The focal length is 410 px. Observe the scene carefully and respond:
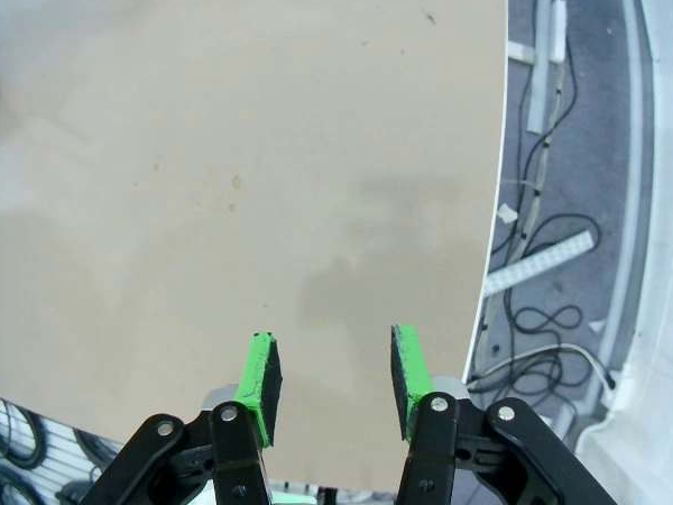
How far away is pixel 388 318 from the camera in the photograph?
35.2 centimetres

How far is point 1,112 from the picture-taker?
0.33 meters

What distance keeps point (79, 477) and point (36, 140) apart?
57.8 centimetres

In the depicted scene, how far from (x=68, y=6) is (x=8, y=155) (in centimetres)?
17.8

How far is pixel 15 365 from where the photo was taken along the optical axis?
1.192 ft

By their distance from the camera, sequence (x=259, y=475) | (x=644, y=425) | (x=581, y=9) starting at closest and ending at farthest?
(x=259, y=475)
(x=644, y=425)
(x=581, y=9)

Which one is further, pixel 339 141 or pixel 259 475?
pixel 339 141

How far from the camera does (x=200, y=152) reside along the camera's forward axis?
1.102ft

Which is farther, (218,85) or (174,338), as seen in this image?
(174,338)

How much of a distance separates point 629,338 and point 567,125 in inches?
31.74

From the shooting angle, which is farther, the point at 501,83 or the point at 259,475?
the point at 501,83

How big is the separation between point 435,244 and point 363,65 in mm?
167

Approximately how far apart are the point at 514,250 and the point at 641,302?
21.85 inches

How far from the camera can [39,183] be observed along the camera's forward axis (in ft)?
1.11

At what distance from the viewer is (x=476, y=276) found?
34.7cm

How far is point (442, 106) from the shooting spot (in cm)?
33.0

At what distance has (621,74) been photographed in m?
1.11

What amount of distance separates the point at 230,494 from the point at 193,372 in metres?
0.31

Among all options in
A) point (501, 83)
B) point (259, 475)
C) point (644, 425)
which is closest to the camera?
point (259, 475)

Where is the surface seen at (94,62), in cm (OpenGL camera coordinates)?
(-24.0, 19.2, -32.5)

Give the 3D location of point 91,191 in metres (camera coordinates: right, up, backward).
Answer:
(-0.236, 0.060, -0.340)

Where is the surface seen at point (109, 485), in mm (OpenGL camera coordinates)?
(-55, -56, -76)

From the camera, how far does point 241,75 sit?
1.075 feet
